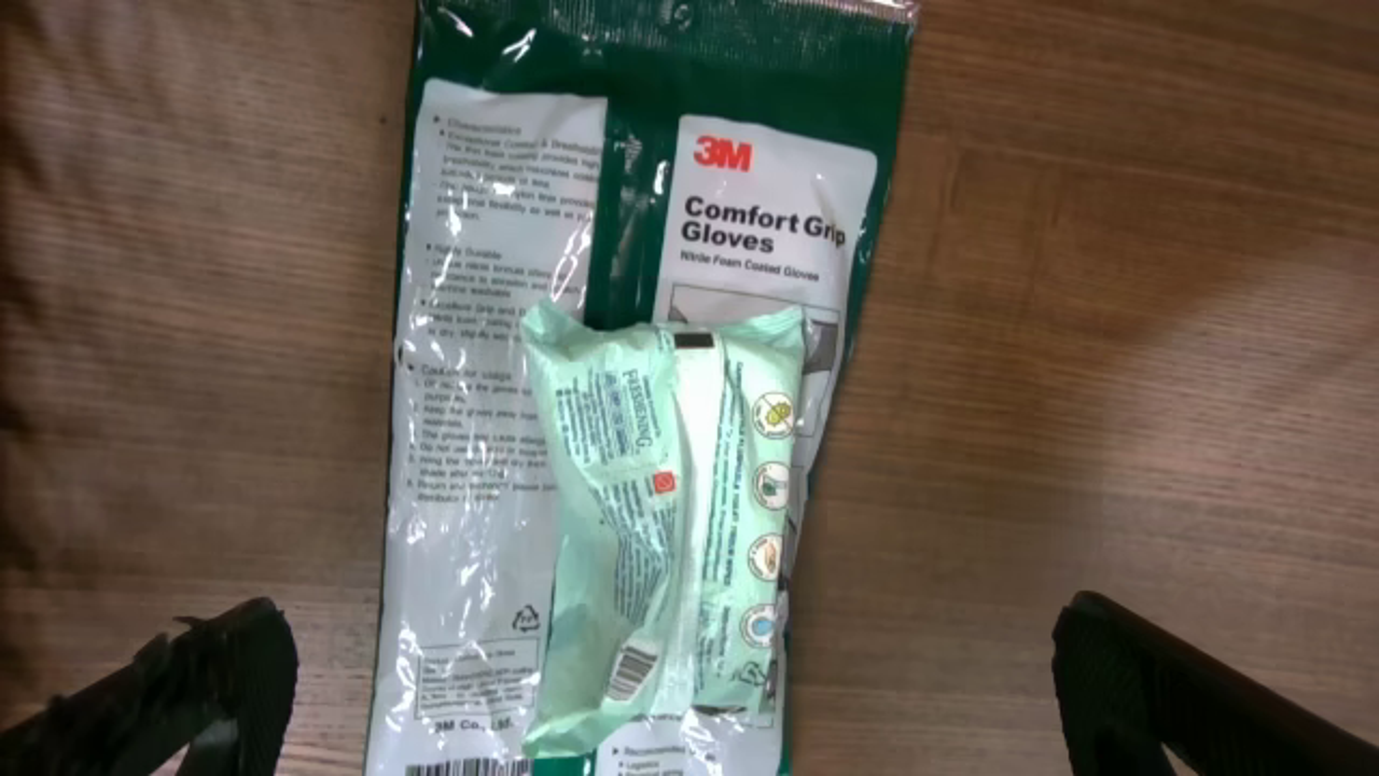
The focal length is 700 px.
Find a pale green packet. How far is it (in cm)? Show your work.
Position in the image: (669, 395)
Edges: (662, 324), (662, 712)
Span in pixels = 712 - 324 = 388 px
Actual span ≈ 10.8 cm
Depth = focal length × actual span / span in pixels = 700 × 10.8 / 388 = 19.5 cm
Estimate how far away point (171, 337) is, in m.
0.201
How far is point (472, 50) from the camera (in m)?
0.187
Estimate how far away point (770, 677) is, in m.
0.216
